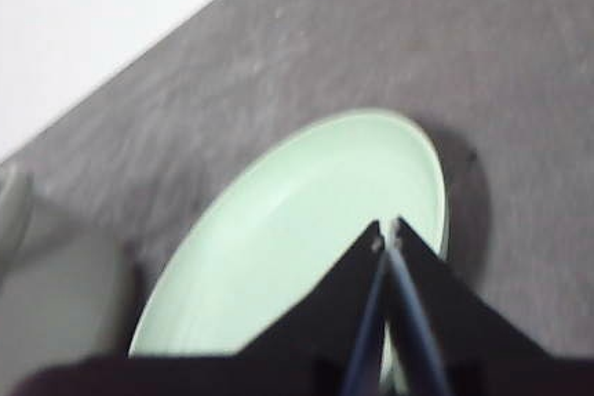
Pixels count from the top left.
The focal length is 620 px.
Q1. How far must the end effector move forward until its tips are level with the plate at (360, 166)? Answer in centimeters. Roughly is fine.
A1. 19 centimeters

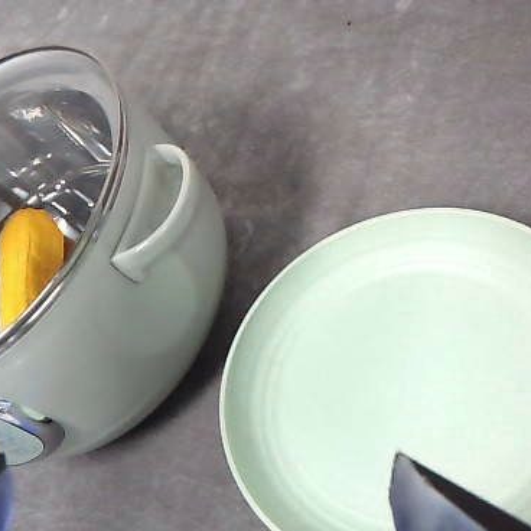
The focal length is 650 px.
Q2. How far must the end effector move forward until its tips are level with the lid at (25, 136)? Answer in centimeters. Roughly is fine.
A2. 35 centimeters

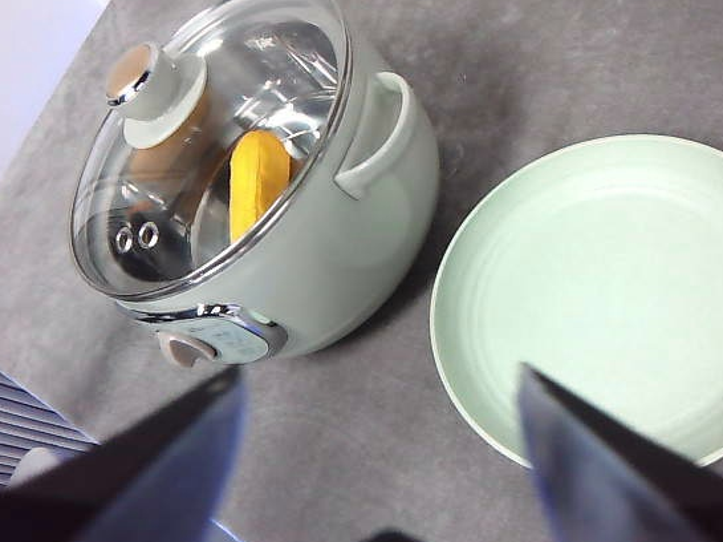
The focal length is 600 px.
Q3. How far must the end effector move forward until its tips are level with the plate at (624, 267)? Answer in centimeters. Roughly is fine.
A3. 20 centimeters

